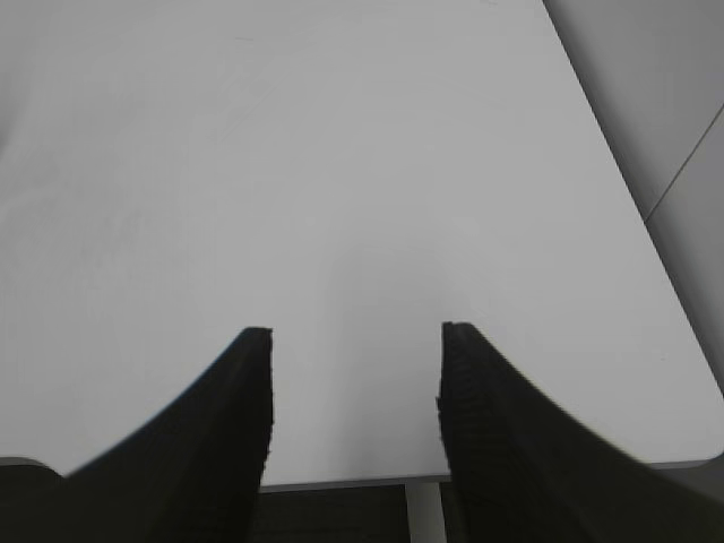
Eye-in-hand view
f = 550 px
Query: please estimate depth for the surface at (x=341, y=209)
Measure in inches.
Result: about 17.8 in
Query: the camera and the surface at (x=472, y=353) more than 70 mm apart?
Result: yes
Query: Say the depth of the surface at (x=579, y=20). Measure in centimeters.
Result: about 59.6 cm
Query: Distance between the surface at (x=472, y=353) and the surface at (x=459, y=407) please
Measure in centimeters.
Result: about 1.1 cm
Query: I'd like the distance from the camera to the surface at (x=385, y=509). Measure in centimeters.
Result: about 39.0 cm
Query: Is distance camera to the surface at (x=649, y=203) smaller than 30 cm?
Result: no
